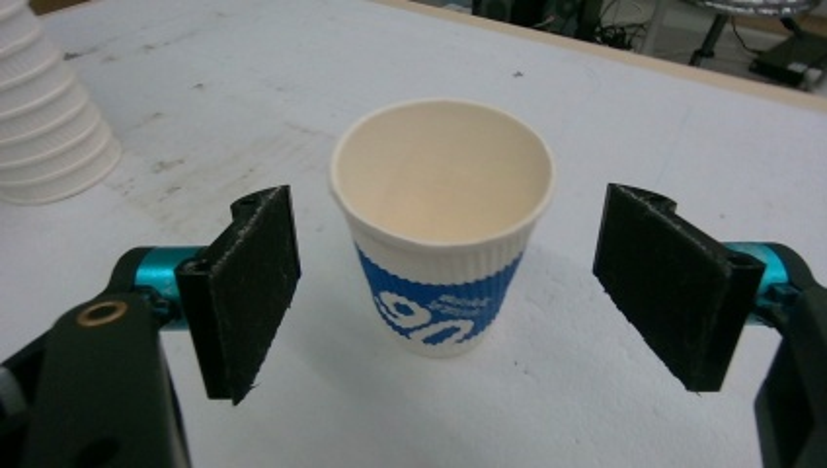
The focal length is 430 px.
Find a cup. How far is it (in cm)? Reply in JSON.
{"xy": [443, 166], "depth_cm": 18.2}
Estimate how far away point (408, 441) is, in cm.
16.9
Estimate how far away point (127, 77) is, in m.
0.392
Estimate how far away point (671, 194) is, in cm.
26.5
